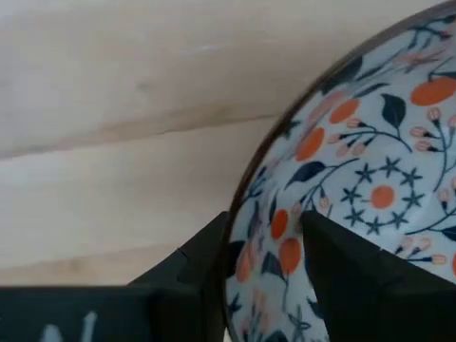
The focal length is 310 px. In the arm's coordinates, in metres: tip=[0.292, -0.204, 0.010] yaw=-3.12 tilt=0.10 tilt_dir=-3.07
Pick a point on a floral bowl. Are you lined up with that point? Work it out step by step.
Floral bowl: pixel (411, 162)
Where the gripper would land: (271, 227)
Offset right in the picture ~ 0.051 m
Offset up in the picture ~ 0.021 m
Picture right, in the arm's axes = (cos(yaw), sin(yaw)) = (cos(-3.12), sin(-3.12)) = (-1.000, -0.022)
Picture up, in the arm's axes = (-sin(yaw), cos(yaw)) = (0.022, -1.000)
Move = offset right * picture right + offset up * picture up = 0.051 * (-1.000, -0.022) + 0.021 * (0.022, -1.000) = (-0.051, -0.022) m
Target = tip + move = (0.292, -0.204) + (-0.051, -0.022) = (0.241, -0.226) m
Distance to move = sqrt((-0.051)**2 + (-0.022)**2) = 0.056 m
Lined up (within 0.02 m)? 0.056 >= 0.02, so no
